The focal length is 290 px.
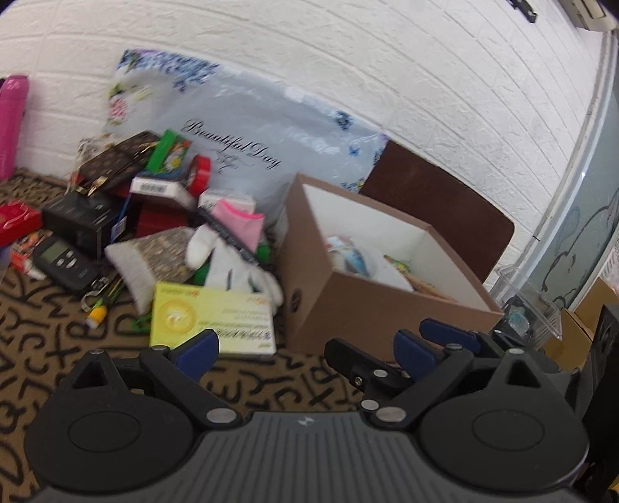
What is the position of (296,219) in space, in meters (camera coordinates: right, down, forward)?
(-0.012, -0.057, 0.389)

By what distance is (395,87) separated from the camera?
44.5 centimetres

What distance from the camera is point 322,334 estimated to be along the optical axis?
0.296 metres

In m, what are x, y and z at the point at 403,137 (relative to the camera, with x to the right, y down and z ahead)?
(0.193, -0.244, 0.506)

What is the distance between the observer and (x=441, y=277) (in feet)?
1.629

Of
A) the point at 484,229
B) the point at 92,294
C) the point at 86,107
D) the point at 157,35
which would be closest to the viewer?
the point at 92,294

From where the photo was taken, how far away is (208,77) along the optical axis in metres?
0.358

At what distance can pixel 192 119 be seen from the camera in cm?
39.4

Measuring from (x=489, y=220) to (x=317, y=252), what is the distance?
560mm

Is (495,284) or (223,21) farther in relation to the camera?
(495,284)

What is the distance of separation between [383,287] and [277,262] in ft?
0.651

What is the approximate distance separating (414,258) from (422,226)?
0.071 meters

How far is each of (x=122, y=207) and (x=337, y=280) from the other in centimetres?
28.4

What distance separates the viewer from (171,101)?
1.211ft

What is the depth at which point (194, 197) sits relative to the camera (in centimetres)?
40.2

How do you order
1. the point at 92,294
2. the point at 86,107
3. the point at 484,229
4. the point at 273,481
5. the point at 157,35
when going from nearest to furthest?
the point at 273,481 < the point at 92,294 < the point at 157,35 < the point at 86,107 < the point at 484,229

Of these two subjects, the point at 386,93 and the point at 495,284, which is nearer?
the point at 386,93

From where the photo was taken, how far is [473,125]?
51.1 cm

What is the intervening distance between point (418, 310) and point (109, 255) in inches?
13.45

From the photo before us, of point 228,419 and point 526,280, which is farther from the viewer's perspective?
point 526,280

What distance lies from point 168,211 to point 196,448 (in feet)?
1.256

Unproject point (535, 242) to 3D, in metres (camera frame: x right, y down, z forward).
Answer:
(0.793, -0.068, 0.755)

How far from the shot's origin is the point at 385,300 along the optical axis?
0.901ft
